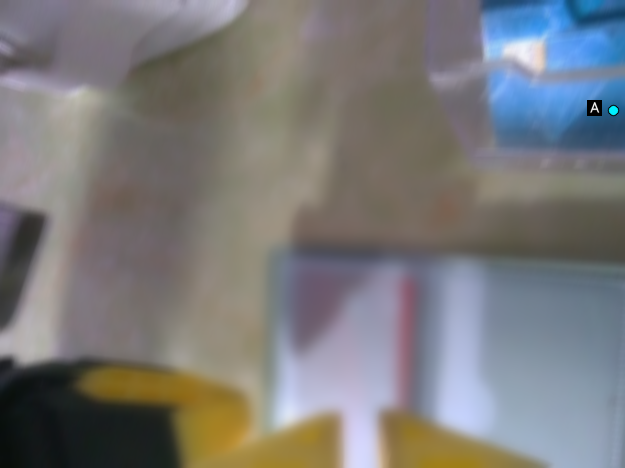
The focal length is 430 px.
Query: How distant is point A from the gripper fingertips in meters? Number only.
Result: 0.105
